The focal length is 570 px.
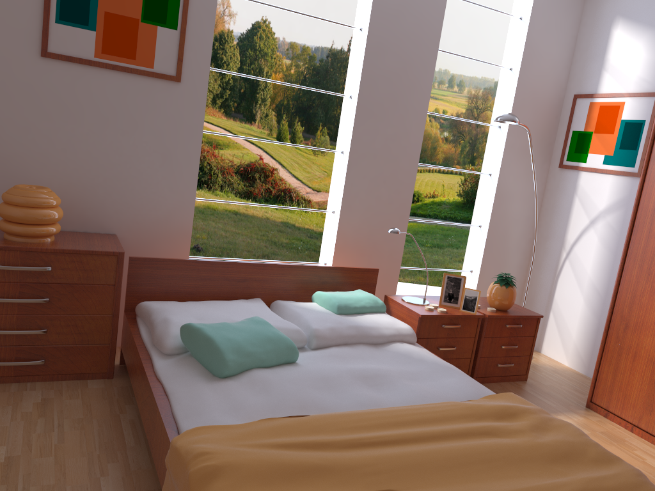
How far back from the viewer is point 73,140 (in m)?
2.77

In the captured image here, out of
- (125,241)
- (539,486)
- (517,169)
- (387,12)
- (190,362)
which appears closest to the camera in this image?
(539,486)

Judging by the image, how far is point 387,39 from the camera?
11.1 feet

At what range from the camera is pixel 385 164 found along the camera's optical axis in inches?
140

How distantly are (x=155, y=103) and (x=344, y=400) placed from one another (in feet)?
5.88

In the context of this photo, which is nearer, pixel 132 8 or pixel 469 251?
pixel 132 8

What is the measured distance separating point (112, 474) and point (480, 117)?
16.0 ft

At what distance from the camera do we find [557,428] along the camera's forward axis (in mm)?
2085

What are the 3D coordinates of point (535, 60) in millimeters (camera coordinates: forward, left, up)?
(3885, -1426, 1268)

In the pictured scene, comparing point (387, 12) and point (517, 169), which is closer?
point (387, 12)

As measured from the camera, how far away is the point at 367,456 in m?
1.69

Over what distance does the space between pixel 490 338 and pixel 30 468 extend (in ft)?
7.89

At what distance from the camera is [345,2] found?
5312 millimetres

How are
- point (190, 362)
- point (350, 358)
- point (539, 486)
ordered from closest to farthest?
point (539, 486), point (190, 362), point (350, 358)

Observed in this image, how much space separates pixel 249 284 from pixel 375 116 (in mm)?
1286

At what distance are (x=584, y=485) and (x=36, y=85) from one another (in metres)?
2.77

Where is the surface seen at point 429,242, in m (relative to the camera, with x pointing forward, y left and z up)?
(5.92, -1.07, 0.03)

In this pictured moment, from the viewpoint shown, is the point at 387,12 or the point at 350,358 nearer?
the point at 350,358

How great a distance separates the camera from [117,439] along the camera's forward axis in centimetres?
219

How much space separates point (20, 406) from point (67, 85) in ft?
4.85

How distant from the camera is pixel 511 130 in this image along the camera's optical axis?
393cm

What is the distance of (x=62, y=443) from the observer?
6.93 ft

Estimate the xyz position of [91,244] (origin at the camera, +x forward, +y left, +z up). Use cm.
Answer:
(264, 110, 0)
